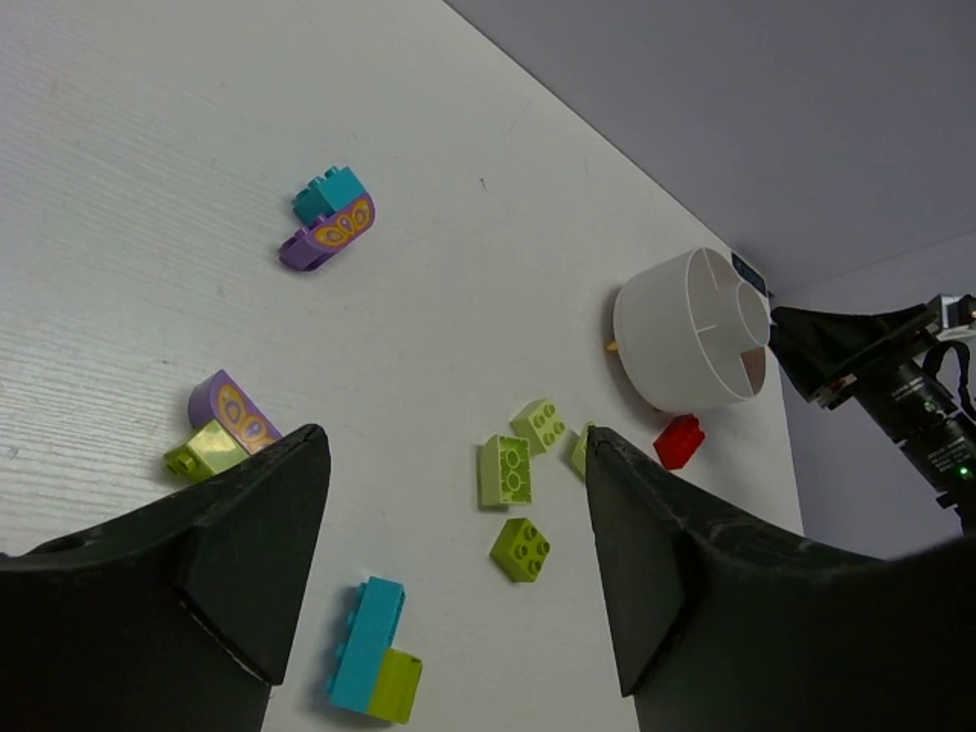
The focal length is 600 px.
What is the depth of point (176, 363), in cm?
30.7
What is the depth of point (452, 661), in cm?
37.3
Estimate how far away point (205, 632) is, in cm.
8.3
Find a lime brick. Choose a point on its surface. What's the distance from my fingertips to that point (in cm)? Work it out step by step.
Where the fingertips would meet: at (454, 439), depth ~ 14.9 cm
Lime brick: at (520, 549), depth ~ 40.7 cm
Ahead = object depth - fingertip depth = 40.7 - 14.9 = 25.8 cm
Right of the fingertips ~ 3.5 cm
Down from the fingertips ~ 10.4 cm
Distance = sqrt(ahead**2 + right**2 + down**2) = sqrt(25.8**2 + 3.5**2 + 10.4**2) = 28.0 cm
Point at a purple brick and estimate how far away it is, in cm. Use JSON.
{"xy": [218, 400], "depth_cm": 28.5}
